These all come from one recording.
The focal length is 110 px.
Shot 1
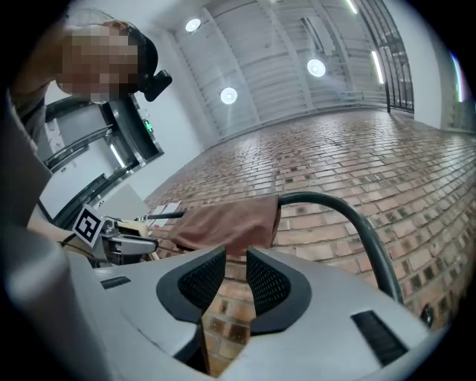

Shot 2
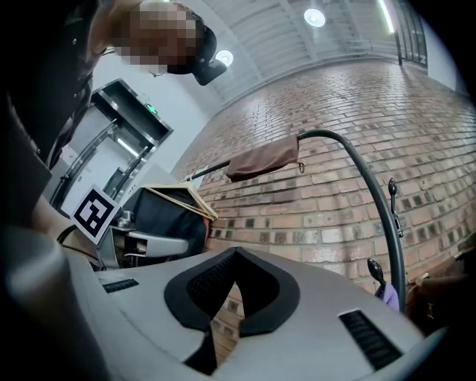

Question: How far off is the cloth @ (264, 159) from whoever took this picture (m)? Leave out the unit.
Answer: 0.37

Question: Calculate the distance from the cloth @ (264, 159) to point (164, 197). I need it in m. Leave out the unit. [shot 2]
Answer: 0.53

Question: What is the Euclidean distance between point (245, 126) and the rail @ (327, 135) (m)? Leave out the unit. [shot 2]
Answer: 1.16

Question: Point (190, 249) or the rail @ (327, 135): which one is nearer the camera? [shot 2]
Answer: rail @ (327, 135)

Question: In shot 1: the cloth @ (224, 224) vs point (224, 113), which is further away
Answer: point (224, 113)

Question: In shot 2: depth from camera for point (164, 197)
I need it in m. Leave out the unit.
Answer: 0.53

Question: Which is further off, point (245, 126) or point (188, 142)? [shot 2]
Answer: point (188, 142)

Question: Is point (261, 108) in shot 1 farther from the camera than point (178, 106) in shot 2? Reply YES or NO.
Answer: YES

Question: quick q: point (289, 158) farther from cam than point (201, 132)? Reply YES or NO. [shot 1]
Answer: NO

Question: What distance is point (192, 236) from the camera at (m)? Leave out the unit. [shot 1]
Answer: 0.25

